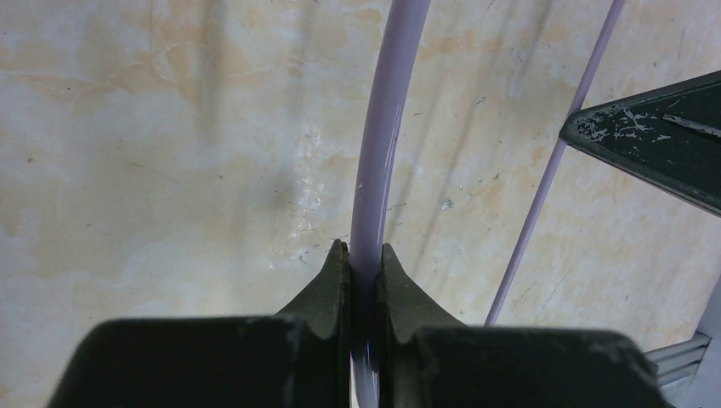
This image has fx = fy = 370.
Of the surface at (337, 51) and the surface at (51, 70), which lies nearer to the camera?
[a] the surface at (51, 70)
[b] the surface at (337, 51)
a
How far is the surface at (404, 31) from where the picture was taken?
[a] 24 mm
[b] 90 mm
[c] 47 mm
b
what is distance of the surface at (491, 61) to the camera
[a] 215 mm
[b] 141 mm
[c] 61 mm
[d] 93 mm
a
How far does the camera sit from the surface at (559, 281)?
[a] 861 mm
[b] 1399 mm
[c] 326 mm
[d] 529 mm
c
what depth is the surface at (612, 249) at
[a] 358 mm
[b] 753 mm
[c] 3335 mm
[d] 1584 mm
a
